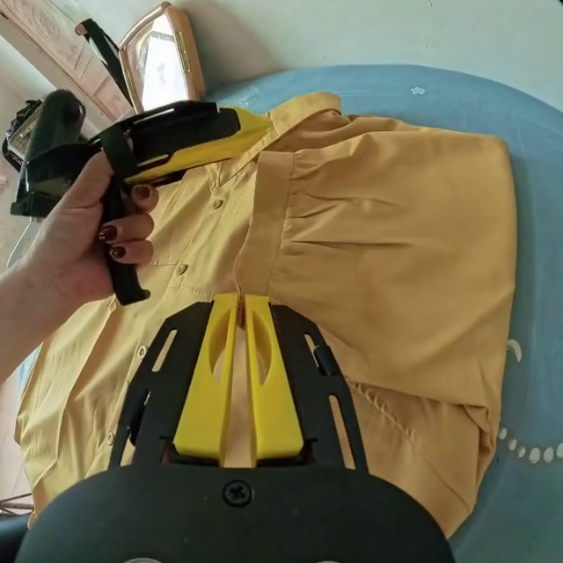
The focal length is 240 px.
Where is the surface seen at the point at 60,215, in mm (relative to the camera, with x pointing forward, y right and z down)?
(104, -127, -43)

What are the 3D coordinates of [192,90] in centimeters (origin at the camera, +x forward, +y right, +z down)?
(52.9, -21.7, -52.9)

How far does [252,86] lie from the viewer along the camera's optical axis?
0.530 m

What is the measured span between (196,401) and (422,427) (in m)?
0.144

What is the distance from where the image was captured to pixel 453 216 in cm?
18.1

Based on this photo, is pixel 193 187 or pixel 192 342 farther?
pixel 193 187

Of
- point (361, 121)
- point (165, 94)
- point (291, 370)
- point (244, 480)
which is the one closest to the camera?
point (244, 480)

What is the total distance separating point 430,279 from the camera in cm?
16.8

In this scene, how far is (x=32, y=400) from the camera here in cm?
25.6

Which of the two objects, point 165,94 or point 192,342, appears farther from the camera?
point 165,94

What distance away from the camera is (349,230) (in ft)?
0.672

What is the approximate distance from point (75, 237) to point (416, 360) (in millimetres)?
225

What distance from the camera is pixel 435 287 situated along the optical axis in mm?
163

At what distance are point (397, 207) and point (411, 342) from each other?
0.116 m

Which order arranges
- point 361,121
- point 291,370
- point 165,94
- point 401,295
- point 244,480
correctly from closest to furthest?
1. point 244,480
2. point 291,370
3. point 401,295
4. point 361,121
5. point 165,94

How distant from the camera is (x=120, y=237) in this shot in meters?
0.131

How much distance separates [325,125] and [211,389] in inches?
11.71

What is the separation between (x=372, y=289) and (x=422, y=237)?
0.062 m

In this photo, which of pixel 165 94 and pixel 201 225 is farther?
pixel 165 94

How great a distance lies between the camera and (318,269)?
199mm

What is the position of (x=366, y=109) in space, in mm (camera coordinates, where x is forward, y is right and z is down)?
(311, 135, -254)

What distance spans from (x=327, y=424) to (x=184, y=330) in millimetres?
61

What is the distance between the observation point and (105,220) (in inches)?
5.01
